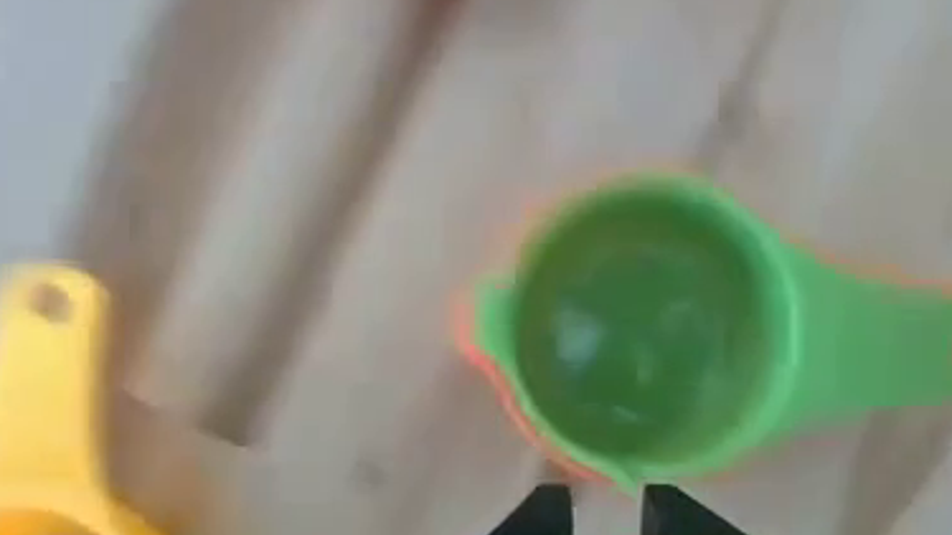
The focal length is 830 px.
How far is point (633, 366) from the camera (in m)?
0.265
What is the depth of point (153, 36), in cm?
26.5
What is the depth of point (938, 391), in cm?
23.4
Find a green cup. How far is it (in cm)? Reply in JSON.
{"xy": [674, 335], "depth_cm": 26.4}
